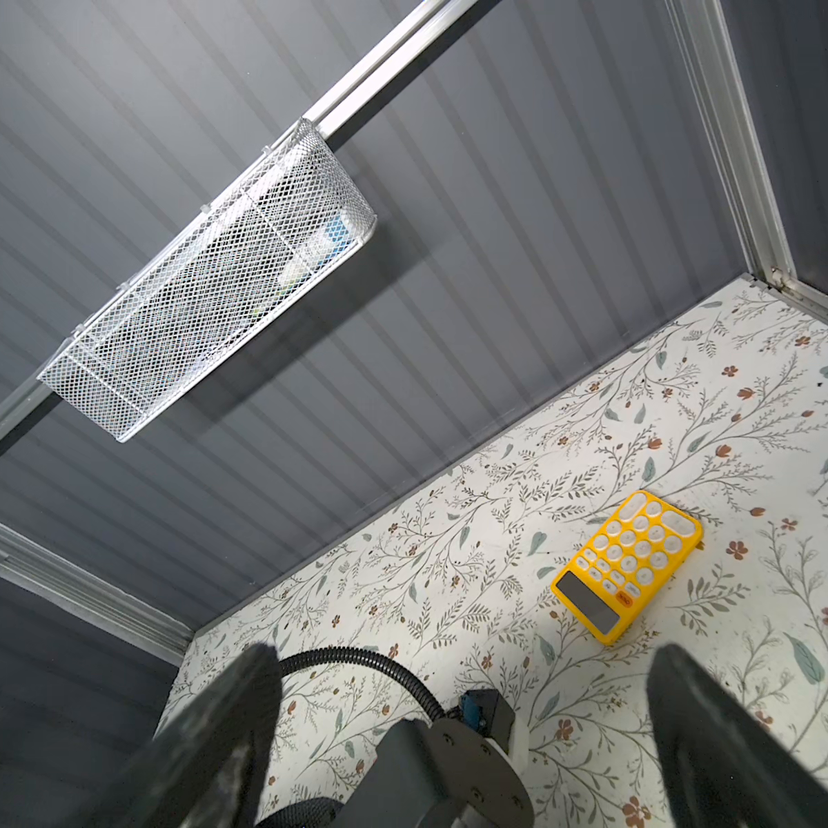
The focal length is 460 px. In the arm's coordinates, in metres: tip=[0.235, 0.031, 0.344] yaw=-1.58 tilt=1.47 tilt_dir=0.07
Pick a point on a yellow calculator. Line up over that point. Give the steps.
Yellow calculator: at (629, 567)
Where the gripper would land: below the image
Gap right in the image: about -0.024 m
Gap up in the image: about 0.233 m
Image right, in the arm's axes = (cos(yaw), sin(yaw)) = (cos(-1.58), sin(-1.58)) = (-0.009, -1.000)
Image up, in the arm's axes = (-sin(yaw), cos(yaw)) = (1.000, -0.009)
Move = gap right * image right + gap up * image up = -0.024 * (-0.009, -1.000) + 0.233 * (1.000, -0.009) = (0.233, 0.022) m
Goal = tip + move = (0.235, 0.031) + (0.233, 0.022) = (0.468, 0.053) m
Length of the move = sqrt(0.233^2 + 0.022^2) = 0.234 m
Already lined up (within 0.02 m)? 0.234 >= 0.02, so no
